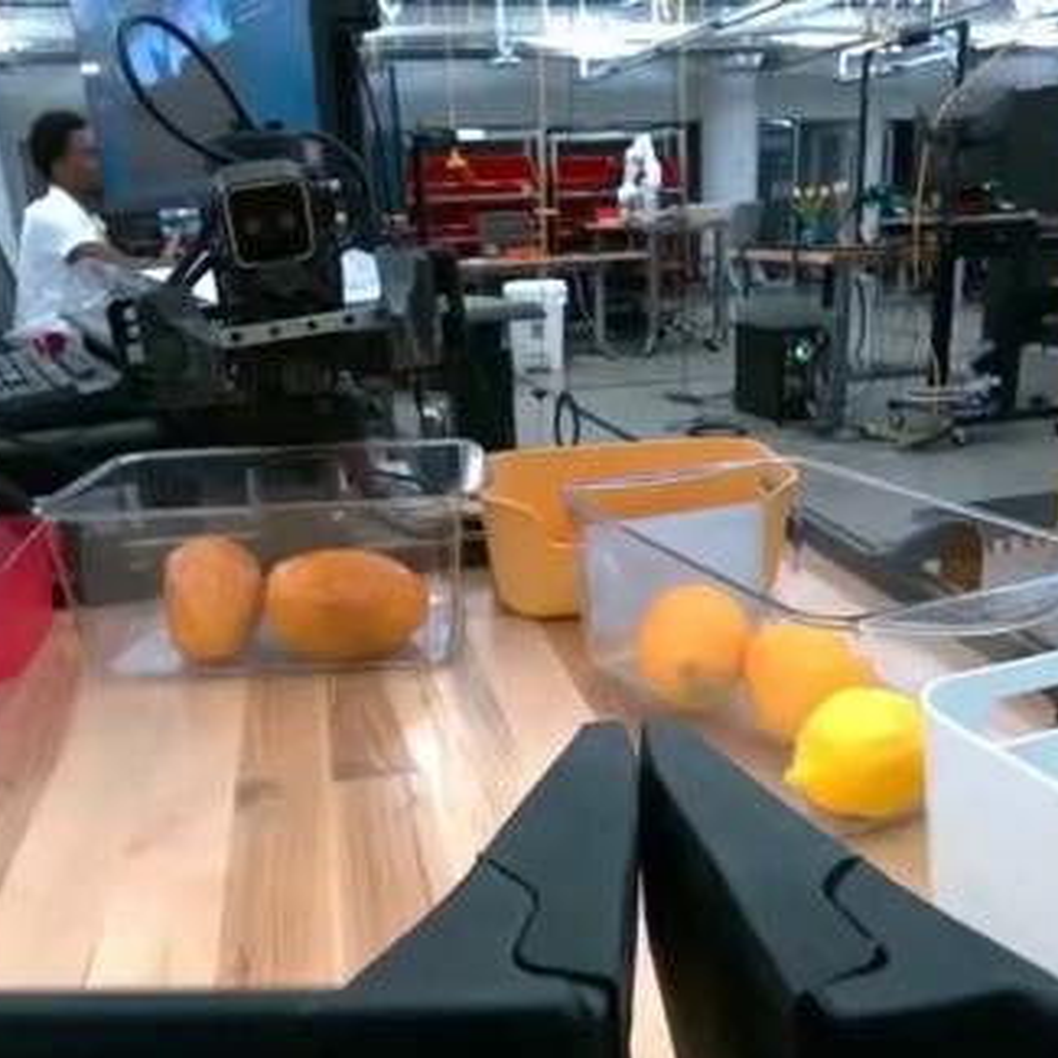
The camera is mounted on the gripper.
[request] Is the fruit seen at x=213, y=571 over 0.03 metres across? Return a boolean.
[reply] true
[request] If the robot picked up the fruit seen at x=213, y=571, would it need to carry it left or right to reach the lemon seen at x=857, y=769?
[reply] right
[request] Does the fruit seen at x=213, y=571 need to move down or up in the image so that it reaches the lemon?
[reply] down
